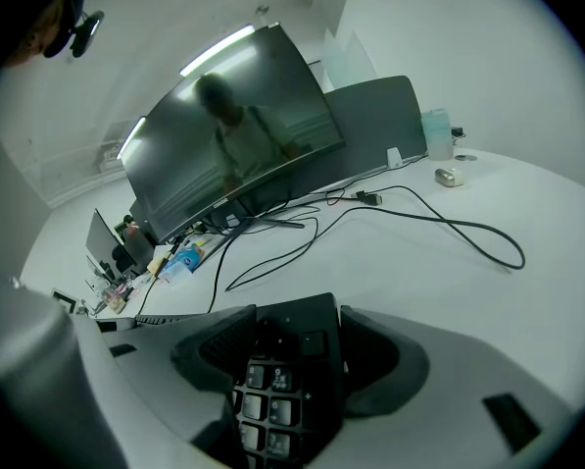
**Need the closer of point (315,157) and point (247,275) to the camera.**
Point (247,275).

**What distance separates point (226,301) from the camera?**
Roughly 20.1 centimeters.

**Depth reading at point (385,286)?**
Roughly 11.9 centimeters.

